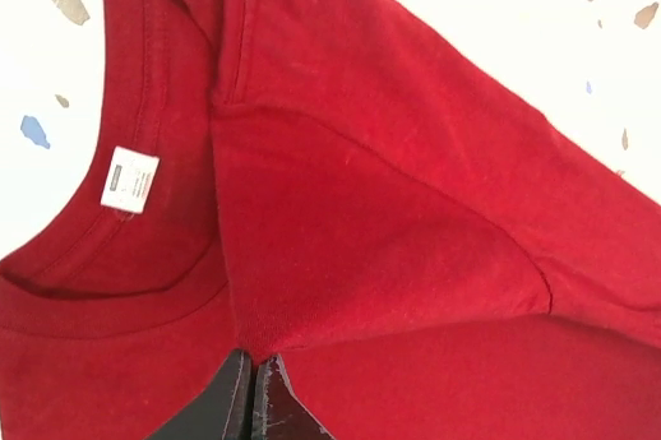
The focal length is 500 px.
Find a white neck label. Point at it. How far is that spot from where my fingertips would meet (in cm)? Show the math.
Where the fingertips would meet: pixel (255, 359), depth ≈ 14.8 cm
White neck label: pixel (130, 179), depth ≈ 22.5 cm
Forward = object depth - fingertip depth = 22.5 - 14.8 = 7.7 cm
Right of the fingertips ≈ -6.1 cm
Down from the fingertips ≈ -6.9 cm
Distance = √(forward² + right² + down²) = √(7.7² + (-6.1)² + (-6.9)²) = 12.0 cm
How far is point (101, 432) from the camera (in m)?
0.25
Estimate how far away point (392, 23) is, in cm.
23.6
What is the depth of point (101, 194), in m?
0.23
